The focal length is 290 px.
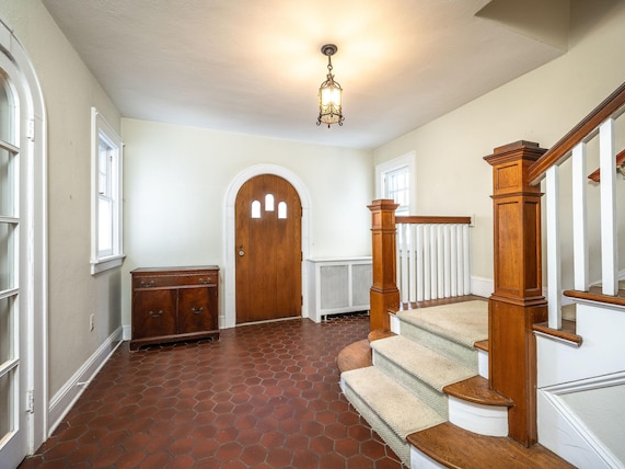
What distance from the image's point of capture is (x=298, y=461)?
61.2 inches

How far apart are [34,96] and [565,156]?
9.39ft

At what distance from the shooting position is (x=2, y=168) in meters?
1.55

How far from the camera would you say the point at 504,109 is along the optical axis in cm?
285

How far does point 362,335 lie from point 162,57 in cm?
338

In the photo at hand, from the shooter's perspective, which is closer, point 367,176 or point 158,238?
point 158,238

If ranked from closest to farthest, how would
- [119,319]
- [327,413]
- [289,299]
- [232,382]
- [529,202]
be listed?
[529,202]
[327,413]
[232,382]
[119,319]
[289,299]

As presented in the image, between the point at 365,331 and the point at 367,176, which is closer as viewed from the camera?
the point at 365,331

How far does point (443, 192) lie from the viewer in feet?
11.6

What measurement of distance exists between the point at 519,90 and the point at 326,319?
11.3ft

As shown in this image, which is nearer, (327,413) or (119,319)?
(327,413)

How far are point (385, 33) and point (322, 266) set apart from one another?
280 cm

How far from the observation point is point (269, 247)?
419 cm

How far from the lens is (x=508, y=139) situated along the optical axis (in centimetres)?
283

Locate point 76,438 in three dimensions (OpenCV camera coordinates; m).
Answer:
(-1.45, 1.25, 1.78)

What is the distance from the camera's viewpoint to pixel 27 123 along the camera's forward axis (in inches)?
65.6

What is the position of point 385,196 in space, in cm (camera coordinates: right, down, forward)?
(121, -62, 469)

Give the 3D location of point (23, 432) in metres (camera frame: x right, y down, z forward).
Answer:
(-1.61, 1.10, 1.62)

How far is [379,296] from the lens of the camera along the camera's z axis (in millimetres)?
2682

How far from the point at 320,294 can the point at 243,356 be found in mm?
1444

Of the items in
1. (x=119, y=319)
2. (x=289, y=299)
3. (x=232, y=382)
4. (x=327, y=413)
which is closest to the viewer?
(x=327, y=413)

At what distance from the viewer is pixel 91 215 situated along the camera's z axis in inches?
101

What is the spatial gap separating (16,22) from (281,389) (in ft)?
9.24
